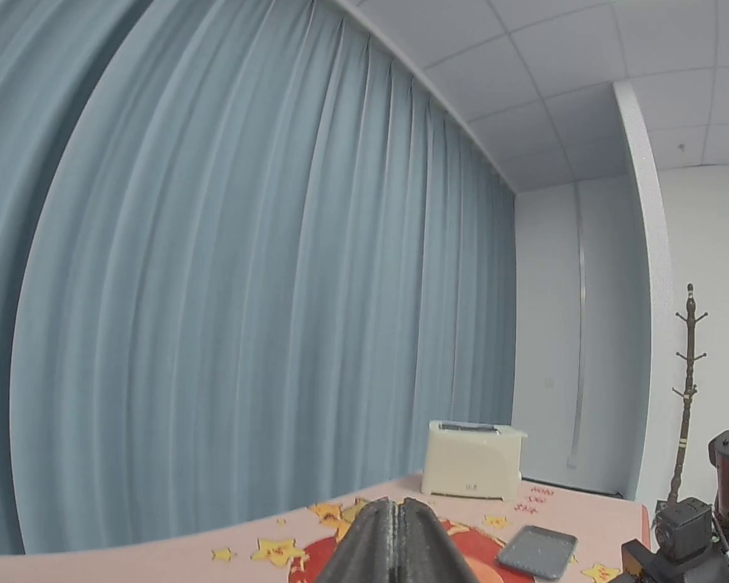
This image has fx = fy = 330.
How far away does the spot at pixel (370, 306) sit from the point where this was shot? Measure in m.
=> 1.46
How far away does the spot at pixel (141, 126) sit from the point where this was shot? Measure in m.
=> 0.83
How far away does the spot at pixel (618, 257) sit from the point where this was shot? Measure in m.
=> 2.33
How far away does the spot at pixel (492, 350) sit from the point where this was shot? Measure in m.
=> 2.39
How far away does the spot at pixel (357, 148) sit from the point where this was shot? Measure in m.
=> 1.50
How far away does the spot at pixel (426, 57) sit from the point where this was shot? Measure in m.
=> 1.81
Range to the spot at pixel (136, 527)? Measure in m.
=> 0.69
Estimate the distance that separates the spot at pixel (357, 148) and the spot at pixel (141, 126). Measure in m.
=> 0.93
